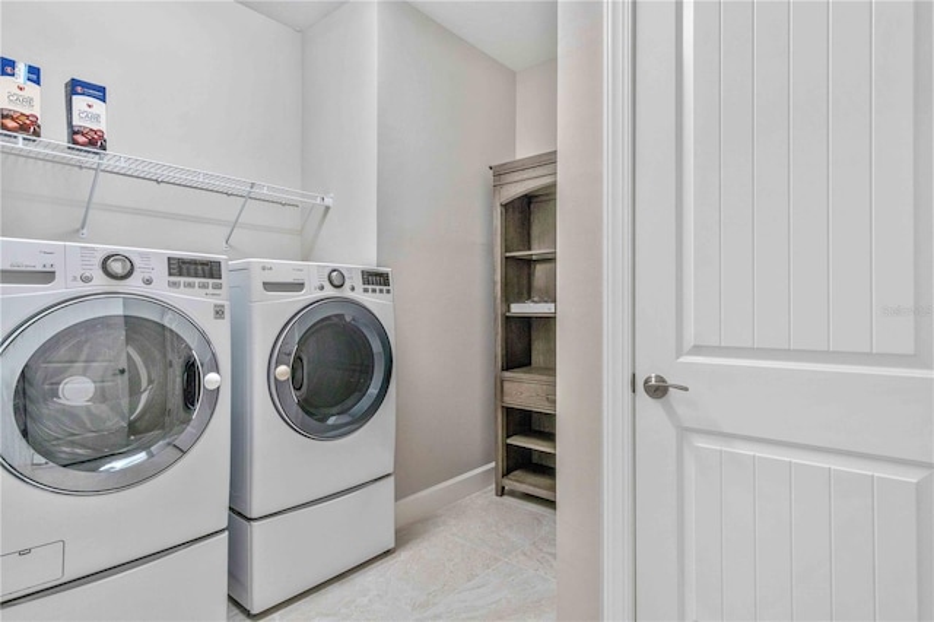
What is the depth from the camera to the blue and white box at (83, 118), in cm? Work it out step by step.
Opposite edges: (86, 81), (86, 148)
Actual size parallel to the image plane ≈ 23.5 cm
Size in pixels = 148 − 81 = 67 px
Focal length ≈ 480 px
Depth = focal length × actual size ÷ size in pixels = 480 × 23.5 ÷ 67 = 168.4 cm
